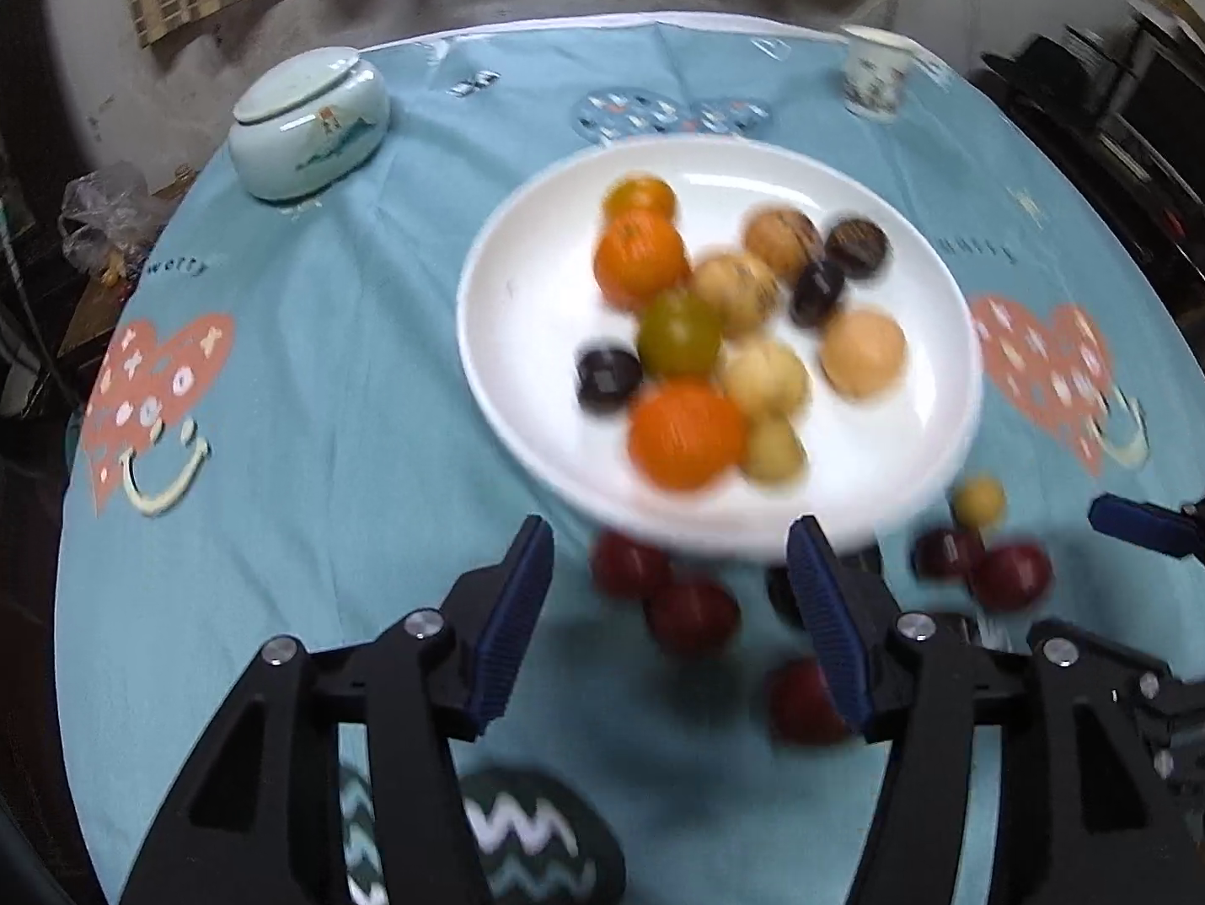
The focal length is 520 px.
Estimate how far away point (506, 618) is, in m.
0.083
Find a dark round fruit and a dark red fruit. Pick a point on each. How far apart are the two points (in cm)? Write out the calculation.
Dark round fruit: at (609, 372), depth ~ 20.6 cm
Dark red fruit: at (628, 570), depth ~ 17.3 cm
Gap across the image ~ 7.1 cm
Depth gap = 20.6 - 17.3 = 3.3 cm
Total distance = sqrt(gap across the image**2 + depth gap**2) = sqrt(7.1**2 + 3.3**2) = 7.8 cm
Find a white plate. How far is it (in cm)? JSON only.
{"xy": [530, 304], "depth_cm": 24.8}
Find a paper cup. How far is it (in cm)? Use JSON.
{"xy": [880, 60], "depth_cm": 36.3}
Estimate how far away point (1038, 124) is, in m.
0.869
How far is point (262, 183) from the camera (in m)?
0.265
